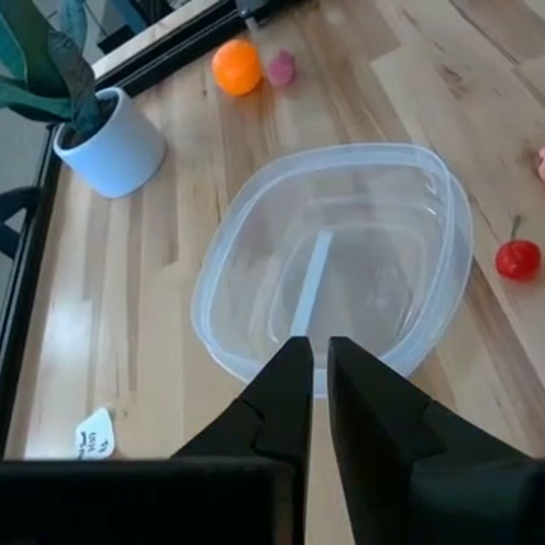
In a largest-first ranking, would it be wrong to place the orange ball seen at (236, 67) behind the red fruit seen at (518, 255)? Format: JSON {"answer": "yes"}
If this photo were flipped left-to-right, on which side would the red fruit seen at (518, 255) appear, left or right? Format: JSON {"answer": "left"}
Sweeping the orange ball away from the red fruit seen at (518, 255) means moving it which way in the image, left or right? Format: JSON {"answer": "left"}
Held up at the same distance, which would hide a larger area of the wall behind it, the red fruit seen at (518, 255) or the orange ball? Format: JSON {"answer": "the orange ball"}
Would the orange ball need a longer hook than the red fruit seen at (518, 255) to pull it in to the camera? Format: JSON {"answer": "yes"}
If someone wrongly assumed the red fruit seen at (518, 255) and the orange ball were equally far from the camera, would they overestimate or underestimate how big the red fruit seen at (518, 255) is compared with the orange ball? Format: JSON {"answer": "overestimate"}
